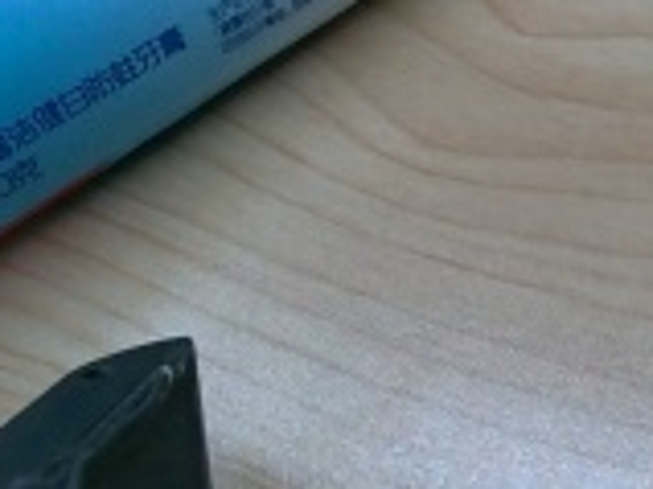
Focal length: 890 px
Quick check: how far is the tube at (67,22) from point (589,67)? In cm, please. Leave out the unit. 6.9
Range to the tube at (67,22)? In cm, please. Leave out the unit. 11.2
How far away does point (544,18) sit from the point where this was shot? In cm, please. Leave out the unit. 13.7
